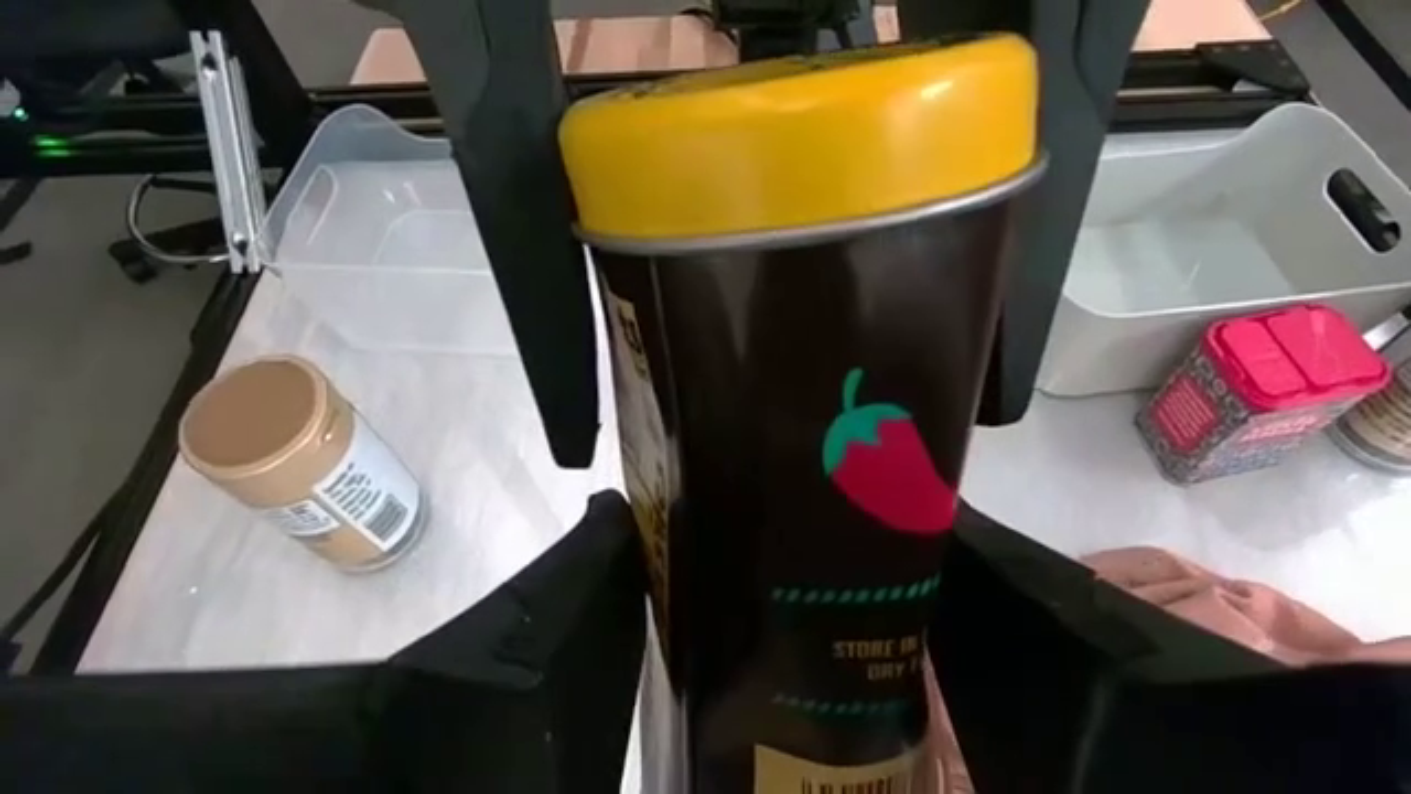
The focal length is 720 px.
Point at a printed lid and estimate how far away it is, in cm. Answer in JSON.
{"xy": [1295, 360], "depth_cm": 31.5}
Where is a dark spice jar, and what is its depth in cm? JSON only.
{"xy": [801, 184], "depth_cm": 5.7}
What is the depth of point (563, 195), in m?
0.075
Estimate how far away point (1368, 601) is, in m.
0.335
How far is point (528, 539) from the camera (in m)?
0.372
